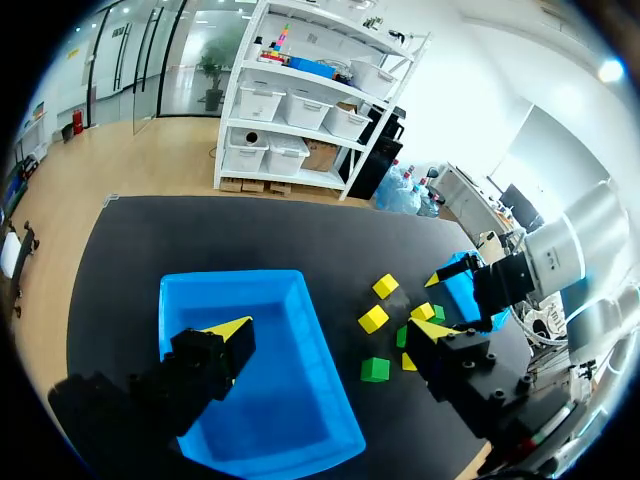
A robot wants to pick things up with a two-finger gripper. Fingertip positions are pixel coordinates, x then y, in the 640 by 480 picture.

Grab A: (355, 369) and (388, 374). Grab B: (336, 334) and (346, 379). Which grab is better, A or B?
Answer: A

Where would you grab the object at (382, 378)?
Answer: [[349, 363], [392, 376]]

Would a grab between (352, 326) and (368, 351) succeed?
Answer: No

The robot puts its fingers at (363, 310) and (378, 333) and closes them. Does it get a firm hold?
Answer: Yes

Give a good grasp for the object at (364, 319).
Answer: [[361, 310], [380, 331]]

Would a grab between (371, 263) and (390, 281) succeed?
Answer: No

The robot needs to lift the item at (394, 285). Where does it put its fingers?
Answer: [[373, 278], [392, 298]]

